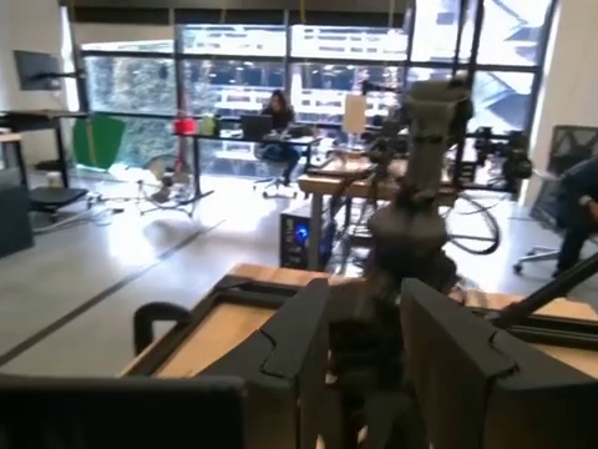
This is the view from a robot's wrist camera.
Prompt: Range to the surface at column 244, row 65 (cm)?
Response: The depth is 455.5 cm.

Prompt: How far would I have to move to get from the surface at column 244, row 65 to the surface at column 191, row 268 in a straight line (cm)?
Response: Best guess: 262.5 cm.

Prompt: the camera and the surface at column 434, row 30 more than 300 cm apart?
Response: Yep.

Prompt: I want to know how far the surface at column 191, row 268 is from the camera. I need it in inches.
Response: Its depth is about 116.9 in.

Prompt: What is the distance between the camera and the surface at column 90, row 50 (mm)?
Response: 4969 mm, roughly.

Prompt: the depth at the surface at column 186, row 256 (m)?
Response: Somewhere near 3.173 m.

